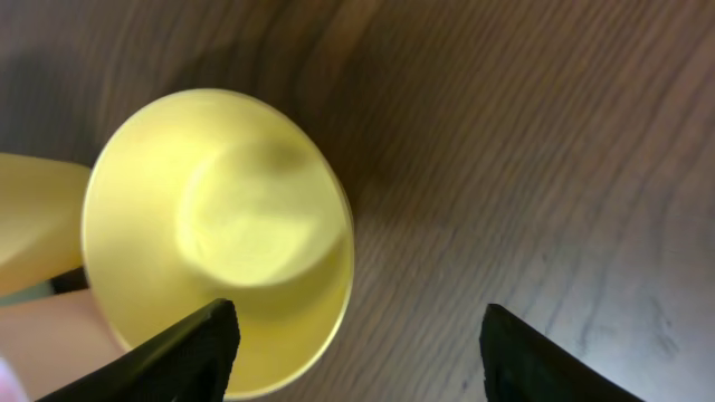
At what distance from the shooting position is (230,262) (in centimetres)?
18.2

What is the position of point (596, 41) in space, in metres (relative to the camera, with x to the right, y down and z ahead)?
(0.094, -0.061, 0.139)

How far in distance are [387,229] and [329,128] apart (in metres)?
0.053

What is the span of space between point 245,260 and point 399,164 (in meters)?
0.089

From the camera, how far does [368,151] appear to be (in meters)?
0.164

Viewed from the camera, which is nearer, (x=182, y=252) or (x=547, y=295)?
(x=547, y=295)

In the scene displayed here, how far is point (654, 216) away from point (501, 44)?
90 mm

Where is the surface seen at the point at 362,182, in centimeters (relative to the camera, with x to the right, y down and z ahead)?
(0.4, -0.8, 16.6)

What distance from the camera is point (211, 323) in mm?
87

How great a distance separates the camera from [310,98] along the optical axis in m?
0.169

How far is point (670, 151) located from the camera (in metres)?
0.135

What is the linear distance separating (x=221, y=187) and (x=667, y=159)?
0.621ft

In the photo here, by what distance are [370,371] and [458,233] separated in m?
0.078

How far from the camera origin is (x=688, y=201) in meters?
0.135

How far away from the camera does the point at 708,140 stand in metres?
0.132

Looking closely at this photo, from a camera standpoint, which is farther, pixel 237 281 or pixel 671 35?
pixel 237 281

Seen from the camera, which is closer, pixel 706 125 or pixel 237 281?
pixel 706 125

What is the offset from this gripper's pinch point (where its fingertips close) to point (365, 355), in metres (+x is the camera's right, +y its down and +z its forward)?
(0.006, 0.039, 0.077)

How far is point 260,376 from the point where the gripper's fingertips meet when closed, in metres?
0.065

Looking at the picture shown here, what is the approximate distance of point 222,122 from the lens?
0.154 metres

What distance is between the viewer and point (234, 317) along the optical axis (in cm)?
10.2

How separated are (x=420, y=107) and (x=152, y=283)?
0.147 m

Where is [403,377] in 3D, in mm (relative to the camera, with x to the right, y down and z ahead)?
(23, 83, 168)

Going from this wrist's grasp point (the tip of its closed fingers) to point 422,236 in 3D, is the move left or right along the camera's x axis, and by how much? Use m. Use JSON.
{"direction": "right", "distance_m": 0.031}

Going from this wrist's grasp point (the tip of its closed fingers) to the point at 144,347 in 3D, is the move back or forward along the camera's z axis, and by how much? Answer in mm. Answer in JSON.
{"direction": "back", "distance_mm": 24}
